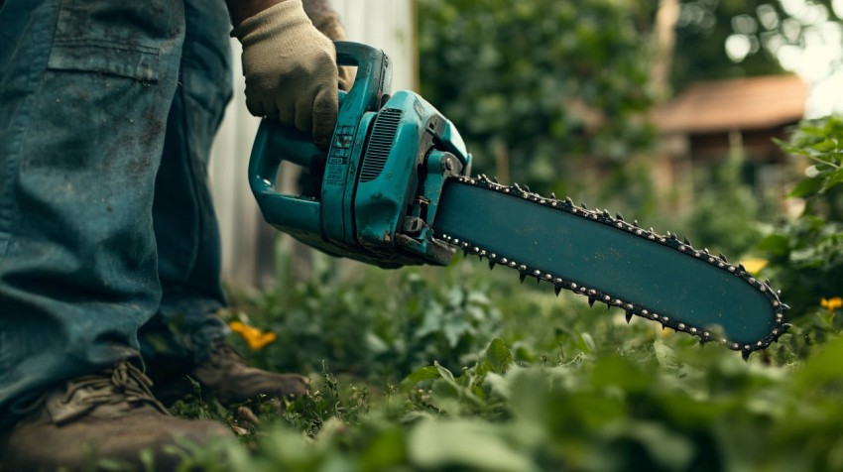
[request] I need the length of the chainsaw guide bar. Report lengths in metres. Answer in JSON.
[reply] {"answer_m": 0.41}
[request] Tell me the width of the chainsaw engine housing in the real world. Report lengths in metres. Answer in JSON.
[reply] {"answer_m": 0.23}
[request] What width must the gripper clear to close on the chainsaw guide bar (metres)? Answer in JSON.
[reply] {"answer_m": 0.10}
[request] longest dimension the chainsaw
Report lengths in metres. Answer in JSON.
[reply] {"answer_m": 0.64}
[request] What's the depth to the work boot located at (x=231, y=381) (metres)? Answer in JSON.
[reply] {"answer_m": 1.44}
